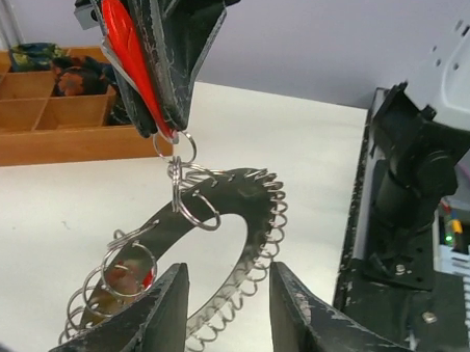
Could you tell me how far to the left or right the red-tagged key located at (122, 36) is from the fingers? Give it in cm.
3.2 cm left
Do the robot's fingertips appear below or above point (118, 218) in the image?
below
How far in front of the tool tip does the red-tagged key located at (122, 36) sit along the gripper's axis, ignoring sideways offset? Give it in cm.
4.2 cm
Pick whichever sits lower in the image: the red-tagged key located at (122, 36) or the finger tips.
the finger tips
